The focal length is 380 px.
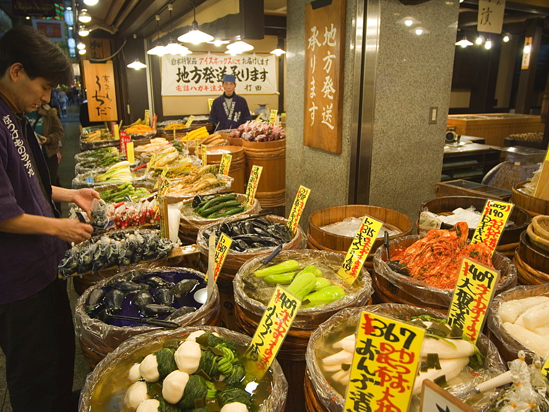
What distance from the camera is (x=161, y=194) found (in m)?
3.53

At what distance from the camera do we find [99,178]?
4.51m

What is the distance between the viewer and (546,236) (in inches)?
84.1

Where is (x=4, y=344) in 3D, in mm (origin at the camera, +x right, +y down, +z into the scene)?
(-1556, 797, 2170)

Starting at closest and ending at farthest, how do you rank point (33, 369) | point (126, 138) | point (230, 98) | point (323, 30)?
point (33, 369), point (323, 30), point (126, 138), point (230, 98)

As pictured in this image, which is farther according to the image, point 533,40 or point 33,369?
point 533,40

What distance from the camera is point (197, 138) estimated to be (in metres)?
6.91

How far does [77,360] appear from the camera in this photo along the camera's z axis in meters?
3.42

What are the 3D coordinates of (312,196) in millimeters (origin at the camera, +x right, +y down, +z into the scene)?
(446, -110, 4466)

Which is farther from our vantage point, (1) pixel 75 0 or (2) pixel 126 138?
(1) pixel 75 0

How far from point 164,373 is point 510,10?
6.15 metres

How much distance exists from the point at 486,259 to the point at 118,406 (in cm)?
188

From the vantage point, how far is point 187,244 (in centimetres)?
315

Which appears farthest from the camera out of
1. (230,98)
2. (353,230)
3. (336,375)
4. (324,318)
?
(230,98)

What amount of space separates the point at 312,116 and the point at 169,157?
2227 mm

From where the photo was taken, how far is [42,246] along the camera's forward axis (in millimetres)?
2167

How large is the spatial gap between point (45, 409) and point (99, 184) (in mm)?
2358

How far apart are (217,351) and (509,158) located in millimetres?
4937

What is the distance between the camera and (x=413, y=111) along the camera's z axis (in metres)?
3.82

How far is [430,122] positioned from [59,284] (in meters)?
3.63

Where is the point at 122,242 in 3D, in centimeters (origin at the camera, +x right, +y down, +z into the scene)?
(-97, 23, 241)

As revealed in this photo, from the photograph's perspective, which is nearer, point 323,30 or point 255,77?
point 323,30

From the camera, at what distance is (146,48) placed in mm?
12598
